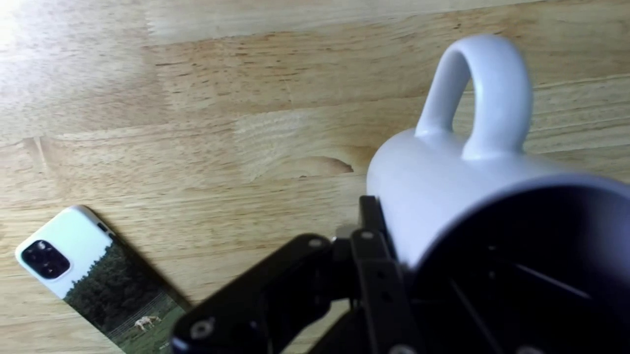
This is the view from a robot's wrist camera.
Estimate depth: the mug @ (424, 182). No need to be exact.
Maybe 0.13 m.
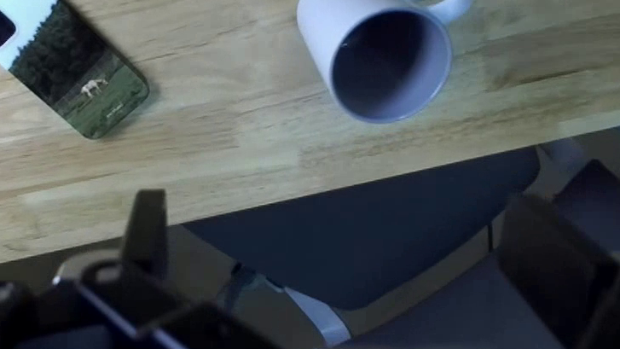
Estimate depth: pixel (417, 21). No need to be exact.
Maybe 0.45 m.
